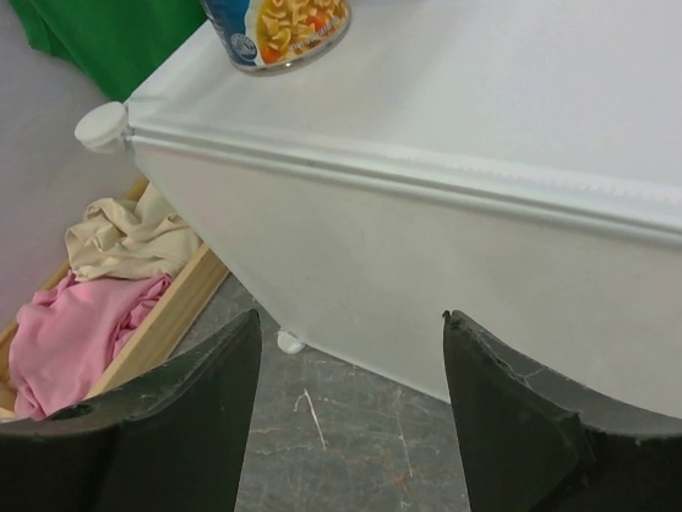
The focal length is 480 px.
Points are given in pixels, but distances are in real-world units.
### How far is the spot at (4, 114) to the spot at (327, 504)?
59.3 cm

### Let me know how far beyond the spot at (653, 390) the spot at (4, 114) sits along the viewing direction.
37.2 cm

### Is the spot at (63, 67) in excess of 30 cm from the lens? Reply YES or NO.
YES

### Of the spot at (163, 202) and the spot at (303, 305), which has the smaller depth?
The spot at (303, 305)

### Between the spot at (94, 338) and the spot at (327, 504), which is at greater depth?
The spot at (94, 338)

